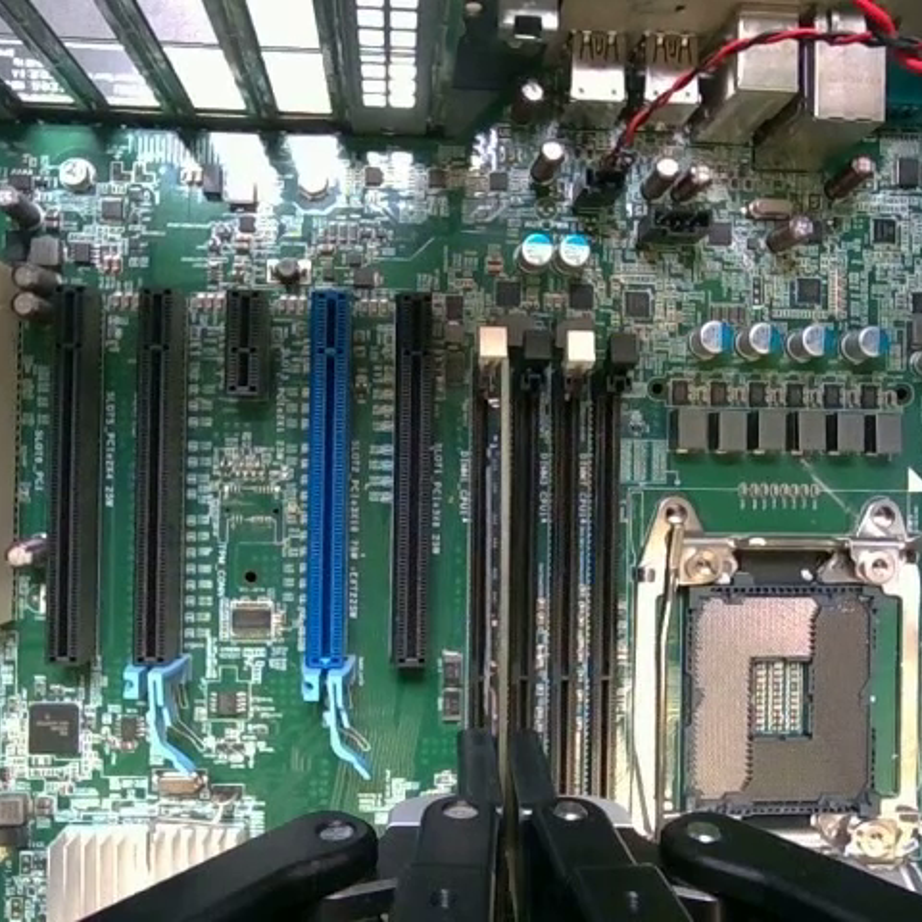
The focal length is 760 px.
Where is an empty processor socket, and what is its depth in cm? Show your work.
Pixel: (788, 702)
Opposite edges: (778, 813), (780, 593)
Span in pixels = sqrt((780 - 778)^2 + (813 - 593)^2) = 220 px
Actual span: about 5.7 cm
Distance = focal length * actual span / span in pixels = 760 * 5.7 / 220 = 19.7 cm
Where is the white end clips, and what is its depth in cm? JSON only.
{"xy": [492, 346], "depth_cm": 17.5}
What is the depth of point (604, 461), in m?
0.19
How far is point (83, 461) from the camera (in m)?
0.18
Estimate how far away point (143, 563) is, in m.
0.18
